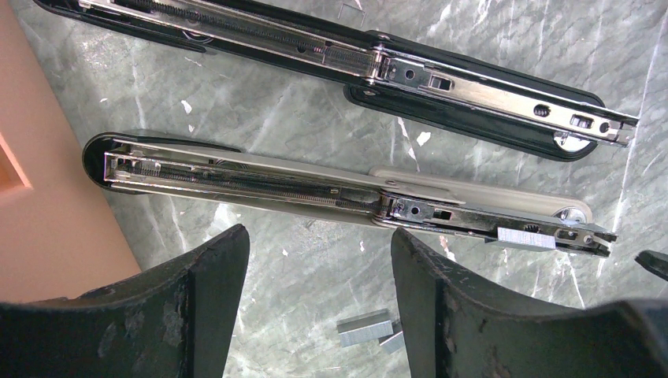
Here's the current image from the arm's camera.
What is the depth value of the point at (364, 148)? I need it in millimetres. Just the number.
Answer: 192
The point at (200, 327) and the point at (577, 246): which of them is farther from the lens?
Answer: point at (577, 246)
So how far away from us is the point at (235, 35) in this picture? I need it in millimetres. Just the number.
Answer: 147
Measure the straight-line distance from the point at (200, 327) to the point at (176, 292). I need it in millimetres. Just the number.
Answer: 20
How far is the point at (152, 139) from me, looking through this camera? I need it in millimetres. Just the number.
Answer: 160
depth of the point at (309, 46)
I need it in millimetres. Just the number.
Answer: 152
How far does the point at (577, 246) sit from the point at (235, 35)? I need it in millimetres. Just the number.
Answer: 213
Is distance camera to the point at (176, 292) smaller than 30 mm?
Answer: no
